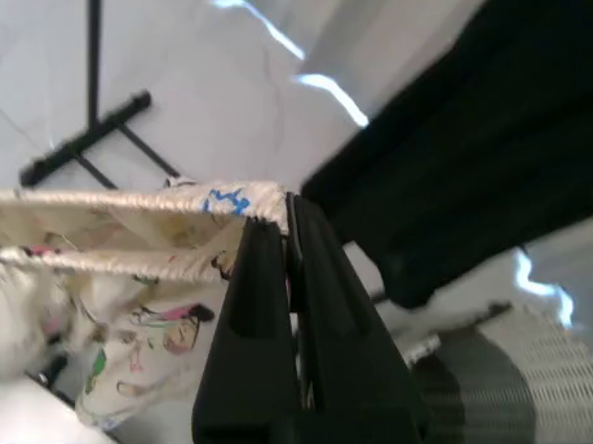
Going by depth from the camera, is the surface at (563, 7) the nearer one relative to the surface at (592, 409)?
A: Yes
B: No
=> A
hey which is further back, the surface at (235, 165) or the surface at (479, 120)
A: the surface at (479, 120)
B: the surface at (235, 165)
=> B
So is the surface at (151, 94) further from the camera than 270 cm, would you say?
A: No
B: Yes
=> A
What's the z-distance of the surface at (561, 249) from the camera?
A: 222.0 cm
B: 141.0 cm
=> B
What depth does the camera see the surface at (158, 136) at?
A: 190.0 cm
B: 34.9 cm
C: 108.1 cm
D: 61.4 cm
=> C
